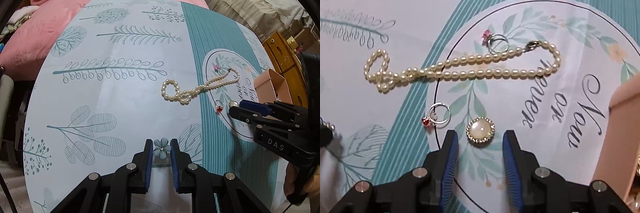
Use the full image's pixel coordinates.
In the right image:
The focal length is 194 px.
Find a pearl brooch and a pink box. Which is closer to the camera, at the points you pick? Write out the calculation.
Pearl brooch: at (480, 127), depth ≈ 13.2 cm
Pink box: at (634, 115), depth ≈ 8.9 cm
Comparison: 8.9 < 13.2
Closer: pink box
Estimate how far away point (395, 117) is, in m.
0.144
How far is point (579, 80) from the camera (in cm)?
13.6
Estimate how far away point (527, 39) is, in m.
0.152
